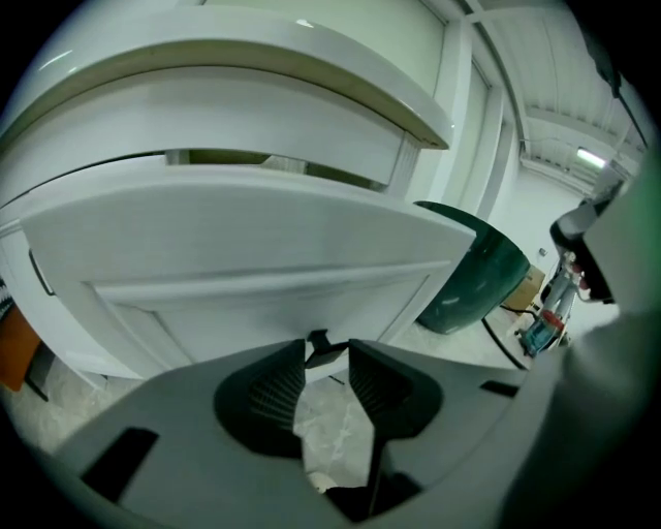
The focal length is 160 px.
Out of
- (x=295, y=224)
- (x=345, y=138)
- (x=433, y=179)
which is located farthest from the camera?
(x=433, y=179)

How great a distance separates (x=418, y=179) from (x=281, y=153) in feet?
3.965

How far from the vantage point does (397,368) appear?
58mm

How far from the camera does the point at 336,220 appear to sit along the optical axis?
0.069m

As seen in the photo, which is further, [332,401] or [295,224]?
[332,401]

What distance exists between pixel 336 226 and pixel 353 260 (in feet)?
0.083

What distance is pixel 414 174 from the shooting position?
3.272 feet

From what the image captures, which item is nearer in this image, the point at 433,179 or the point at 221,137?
the point at 221,137

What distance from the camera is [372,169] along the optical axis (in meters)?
0.201

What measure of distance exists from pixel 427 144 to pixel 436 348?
1.012m

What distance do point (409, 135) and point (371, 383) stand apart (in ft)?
0.987

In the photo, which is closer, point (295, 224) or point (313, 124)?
point (295, 224)

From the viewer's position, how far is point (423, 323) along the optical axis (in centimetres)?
90.8

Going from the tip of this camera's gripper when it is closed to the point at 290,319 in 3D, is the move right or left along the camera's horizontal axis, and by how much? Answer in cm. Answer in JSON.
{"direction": "left", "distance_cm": 3.3}

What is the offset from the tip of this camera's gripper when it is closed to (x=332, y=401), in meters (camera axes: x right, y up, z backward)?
(0.001, -0.432, -0.343)

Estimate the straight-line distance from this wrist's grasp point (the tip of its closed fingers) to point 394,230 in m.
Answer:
0.082

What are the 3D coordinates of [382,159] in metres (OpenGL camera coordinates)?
(0.077, 0.153, -0.196)

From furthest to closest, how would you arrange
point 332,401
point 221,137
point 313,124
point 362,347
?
point 332,401, point 313,124, point 221,137, point 362,347

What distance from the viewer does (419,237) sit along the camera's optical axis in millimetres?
96

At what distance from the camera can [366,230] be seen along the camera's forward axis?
0.079 meters

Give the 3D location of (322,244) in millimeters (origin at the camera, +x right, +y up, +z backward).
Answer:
(-3, 10, -74)

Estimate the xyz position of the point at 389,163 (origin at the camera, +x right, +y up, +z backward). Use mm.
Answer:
(91, 153, -204)

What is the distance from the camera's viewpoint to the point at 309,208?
0.202ft

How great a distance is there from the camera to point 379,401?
65mm

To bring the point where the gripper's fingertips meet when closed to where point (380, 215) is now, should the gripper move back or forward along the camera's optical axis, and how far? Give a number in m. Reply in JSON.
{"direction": "back", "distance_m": 0.034}

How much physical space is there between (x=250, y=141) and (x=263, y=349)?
0.190 meters

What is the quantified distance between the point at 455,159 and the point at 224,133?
1.850 m
